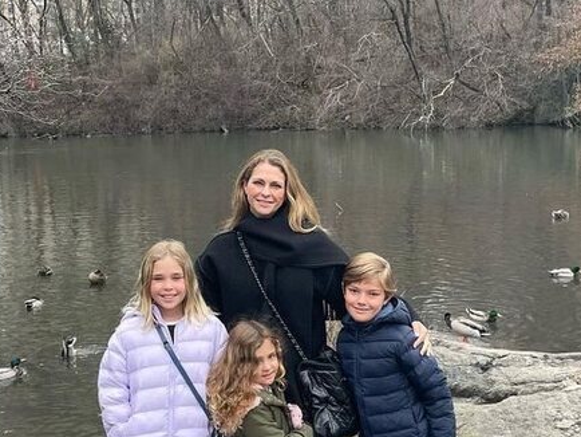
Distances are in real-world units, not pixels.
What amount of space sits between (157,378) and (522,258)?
44.2 ft

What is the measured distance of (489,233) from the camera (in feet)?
60.8

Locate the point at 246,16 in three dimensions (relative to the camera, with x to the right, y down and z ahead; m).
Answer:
(-2.19, -10.16, 47.49)

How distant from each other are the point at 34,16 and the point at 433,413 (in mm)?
46455

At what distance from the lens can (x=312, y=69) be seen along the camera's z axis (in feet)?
149

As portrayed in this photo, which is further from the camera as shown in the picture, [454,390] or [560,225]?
[560,225]

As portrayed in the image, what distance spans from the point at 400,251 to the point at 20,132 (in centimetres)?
3127

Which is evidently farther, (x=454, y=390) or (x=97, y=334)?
(x=97, y=334)

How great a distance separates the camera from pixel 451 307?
13526mm

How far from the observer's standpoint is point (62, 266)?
17.0m

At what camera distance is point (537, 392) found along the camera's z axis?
317 inches

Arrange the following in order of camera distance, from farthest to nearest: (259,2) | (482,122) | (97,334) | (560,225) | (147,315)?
(259,2)
(482,122)
(560,225)
(97,334)
(147,315)

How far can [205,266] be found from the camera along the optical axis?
165 inches

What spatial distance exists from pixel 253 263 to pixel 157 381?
669 mm

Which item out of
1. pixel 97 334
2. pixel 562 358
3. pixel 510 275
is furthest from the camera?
pixel 510 275

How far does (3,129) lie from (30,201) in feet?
56.0

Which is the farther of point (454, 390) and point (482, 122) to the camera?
point (482, 122)

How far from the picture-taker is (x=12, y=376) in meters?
11.0

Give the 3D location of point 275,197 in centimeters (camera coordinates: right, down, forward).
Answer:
(-7, -9, 408)

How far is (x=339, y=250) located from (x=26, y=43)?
13.2 feet

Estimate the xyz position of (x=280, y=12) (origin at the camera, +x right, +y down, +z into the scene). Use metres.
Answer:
(-0.50, -10.32, 47.28)

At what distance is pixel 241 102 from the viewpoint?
45356 mm

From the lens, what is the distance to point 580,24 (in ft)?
136
